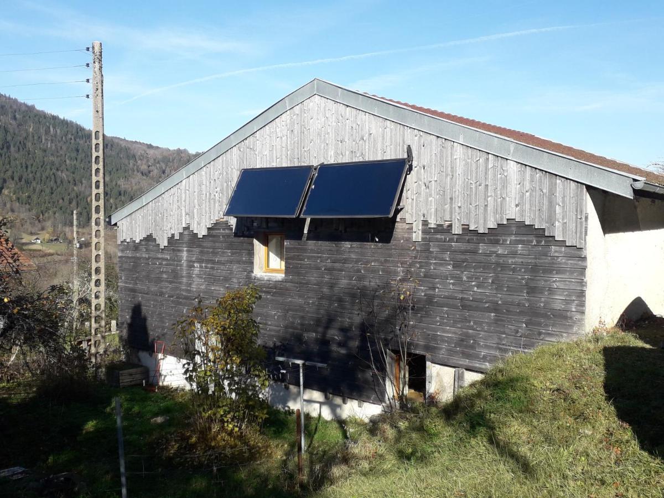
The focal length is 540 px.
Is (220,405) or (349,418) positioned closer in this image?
(220,405)

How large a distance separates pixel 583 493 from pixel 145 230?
1279cm

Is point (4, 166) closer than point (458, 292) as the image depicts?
No

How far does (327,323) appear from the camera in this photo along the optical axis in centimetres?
1130

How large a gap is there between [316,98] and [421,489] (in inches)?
327

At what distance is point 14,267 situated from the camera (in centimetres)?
958

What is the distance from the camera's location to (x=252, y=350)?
909cm

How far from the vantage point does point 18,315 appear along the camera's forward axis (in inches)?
379

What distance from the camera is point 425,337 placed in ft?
32.9

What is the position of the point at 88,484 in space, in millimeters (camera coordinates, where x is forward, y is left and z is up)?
(7820, 3558, -3436)

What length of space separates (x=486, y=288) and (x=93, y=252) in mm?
10233

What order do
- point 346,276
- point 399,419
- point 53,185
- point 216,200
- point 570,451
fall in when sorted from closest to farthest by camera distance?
point 570,451 < point 399,419 < point 346,276 < point 216,200 < point 53,185

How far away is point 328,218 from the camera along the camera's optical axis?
35.2ft

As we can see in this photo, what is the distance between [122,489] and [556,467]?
5.41 m

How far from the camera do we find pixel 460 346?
9.60m

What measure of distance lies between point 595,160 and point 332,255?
6023 mm

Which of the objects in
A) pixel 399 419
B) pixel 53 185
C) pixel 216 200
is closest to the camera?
pixel 399 419

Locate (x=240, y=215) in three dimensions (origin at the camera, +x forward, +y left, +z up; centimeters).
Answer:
(1178, 200, 74)

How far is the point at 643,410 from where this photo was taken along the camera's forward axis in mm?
6414

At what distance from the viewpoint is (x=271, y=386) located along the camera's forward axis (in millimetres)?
12562

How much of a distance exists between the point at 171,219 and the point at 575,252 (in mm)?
10084

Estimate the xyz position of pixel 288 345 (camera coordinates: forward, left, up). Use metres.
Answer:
(11.95, 0.98, -2.14)

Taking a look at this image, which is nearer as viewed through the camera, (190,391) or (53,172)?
(190,391)
